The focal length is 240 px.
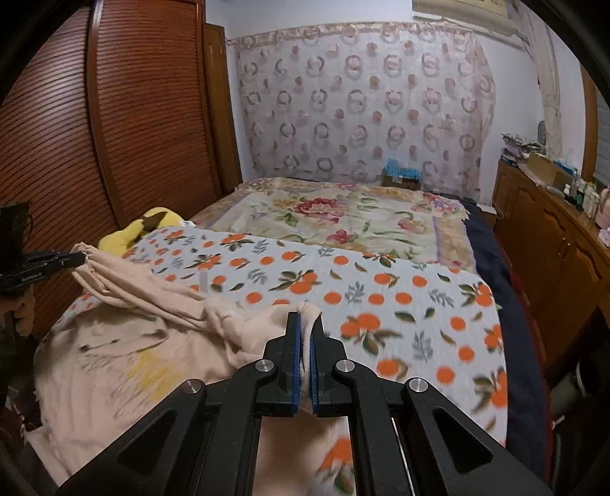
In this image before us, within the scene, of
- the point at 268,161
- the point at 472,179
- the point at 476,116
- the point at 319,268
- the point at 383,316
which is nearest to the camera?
the point at 383,316

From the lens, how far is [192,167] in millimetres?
1130

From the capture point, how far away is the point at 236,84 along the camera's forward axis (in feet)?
5.785

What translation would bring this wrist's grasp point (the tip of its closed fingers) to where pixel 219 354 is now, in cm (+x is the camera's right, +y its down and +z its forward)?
(-7.5, 4.6, 6.0)

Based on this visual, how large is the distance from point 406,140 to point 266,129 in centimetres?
126.7

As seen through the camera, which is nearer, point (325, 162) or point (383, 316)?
point (383, 316)

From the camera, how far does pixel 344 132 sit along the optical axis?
5.833 feet

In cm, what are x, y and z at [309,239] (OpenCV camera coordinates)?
(2.2, -7.6, 83.9)

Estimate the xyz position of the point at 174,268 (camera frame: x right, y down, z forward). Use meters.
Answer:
(-0.183, 0.012, 0.305)

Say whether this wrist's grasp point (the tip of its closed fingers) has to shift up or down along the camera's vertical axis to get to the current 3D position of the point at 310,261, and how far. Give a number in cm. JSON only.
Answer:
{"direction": "up", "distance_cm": 3.5}

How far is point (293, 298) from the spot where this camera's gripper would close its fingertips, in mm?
115

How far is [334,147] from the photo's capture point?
6.162 ft

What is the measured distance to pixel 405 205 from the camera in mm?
1069

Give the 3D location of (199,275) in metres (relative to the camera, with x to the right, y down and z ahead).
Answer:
(-0.135, 0.019, 0.289)

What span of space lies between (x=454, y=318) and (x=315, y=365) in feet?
0.614

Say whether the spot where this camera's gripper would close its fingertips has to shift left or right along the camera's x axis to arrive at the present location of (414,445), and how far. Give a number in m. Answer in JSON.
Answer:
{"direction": "right", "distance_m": 0.032}

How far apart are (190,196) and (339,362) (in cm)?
131.7

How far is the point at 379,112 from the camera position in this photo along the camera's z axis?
158.0cm

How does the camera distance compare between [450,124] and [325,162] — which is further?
[325,162]

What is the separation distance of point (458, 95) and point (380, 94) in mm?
653

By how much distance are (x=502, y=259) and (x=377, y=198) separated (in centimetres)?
69.7

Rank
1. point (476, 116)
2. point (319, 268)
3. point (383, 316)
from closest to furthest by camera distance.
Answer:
point (383, 316) < point (319, 268) < point (476, 116)

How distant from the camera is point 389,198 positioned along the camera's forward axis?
3.770 ft

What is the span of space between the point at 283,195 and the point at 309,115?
1.055 meters

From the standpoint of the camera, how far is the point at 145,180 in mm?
858

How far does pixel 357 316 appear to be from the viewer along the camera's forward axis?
0.711 ft

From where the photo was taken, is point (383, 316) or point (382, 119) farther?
point (382, 119)
